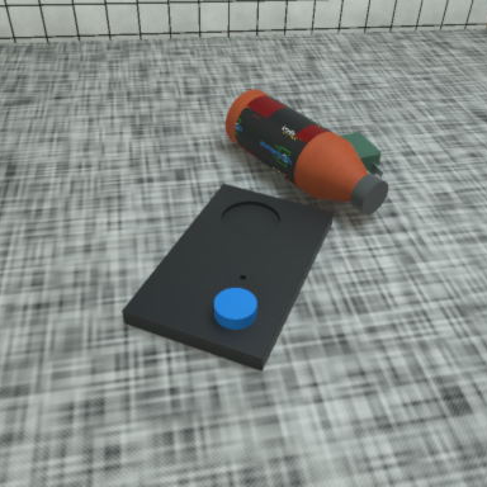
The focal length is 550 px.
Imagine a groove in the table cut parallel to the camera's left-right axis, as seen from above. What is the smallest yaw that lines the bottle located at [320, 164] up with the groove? 52 degrees
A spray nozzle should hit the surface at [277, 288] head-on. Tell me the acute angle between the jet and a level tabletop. 90 degrees
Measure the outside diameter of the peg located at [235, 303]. 3 centimetres
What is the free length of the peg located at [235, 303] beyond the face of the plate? 1 centimetre
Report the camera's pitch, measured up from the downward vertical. 49 degrees
